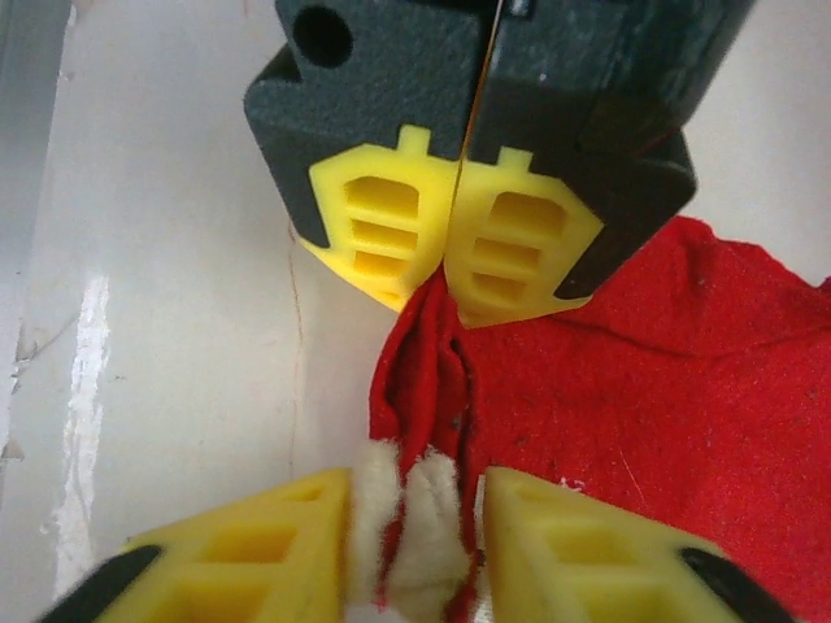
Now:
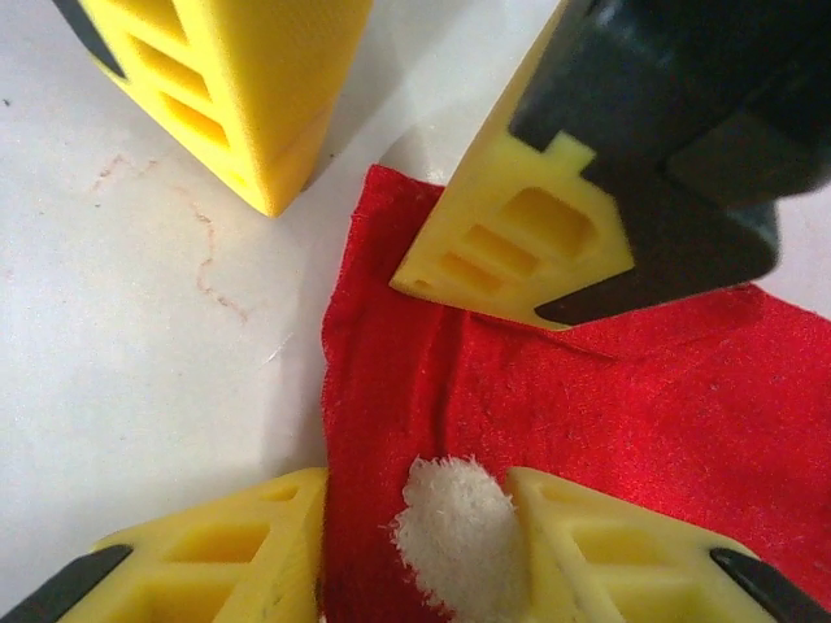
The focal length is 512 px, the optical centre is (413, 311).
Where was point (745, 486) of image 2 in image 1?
out of view
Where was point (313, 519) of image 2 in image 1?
on the gripper
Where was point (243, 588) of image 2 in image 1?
on the gripper
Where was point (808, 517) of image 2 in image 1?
out of view
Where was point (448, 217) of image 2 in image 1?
moved
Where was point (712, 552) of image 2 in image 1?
on the gripper
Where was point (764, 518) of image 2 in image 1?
out of view
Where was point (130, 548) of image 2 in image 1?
on the gripper
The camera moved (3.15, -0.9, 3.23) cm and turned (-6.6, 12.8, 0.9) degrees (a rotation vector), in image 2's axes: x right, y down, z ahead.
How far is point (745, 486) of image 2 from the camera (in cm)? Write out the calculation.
In image 1: out of view, so can't triangulate
Depth: about 13.0 cm
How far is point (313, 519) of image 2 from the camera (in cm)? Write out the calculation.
In image 1: it moves with the camera, so can't triangulate
Depth: about 7.8 cm
